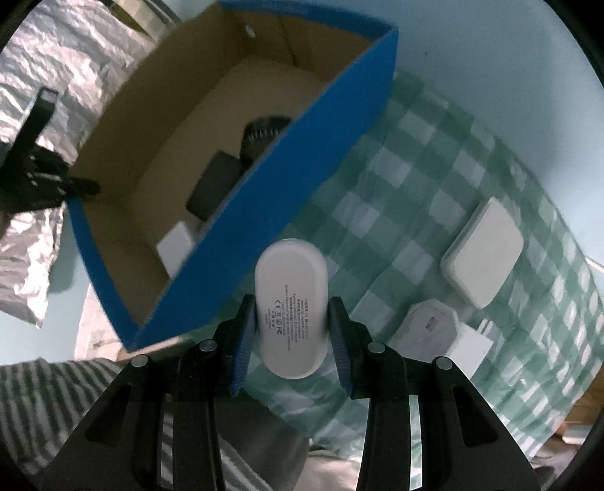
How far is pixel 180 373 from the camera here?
60mm

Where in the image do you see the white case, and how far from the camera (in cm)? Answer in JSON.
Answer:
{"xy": [290, 310], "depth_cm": 10.5}

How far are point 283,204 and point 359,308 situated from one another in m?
0.110

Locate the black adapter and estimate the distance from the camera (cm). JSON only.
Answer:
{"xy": [215, 189], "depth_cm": 19.0}

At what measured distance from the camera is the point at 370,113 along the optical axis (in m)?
0.176

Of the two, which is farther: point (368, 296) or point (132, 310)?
point (368, 296)

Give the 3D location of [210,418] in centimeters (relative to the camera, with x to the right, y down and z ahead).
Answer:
(-2.2, 4.5, 4.6)

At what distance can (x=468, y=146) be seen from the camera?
0.586ft

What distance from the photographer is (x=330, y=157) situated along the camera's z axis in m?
0.182

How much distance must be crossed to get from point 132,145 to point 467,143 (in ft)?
1.294

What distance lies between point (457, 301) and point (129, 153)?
40.6 cm

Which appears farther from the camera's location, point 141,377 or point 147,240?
point 147,240

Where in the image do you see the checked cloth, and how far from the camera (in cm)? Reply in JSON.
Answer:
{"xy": [415, 181], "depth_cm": 19.2}

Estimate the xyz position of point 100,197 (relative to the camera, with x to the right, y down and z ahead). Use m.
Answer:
(-0.256, -0.067, 0.227)

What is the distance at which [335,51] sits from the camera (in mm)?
162

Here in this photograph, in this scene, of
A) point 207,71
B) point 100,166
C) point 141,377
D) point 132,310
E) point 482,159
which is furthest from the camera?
point 207,71

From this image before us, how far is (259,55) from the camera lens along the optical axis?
0.241 m

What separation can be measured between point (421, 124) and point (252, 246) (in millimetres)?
210

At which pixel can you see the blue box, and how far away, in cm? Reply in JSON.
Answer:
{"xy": [302, 181], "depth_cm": 17.1}

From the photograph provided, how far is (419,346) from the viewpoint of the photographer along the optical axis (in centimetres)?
15.2

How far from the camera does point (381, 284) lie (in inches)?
7.58
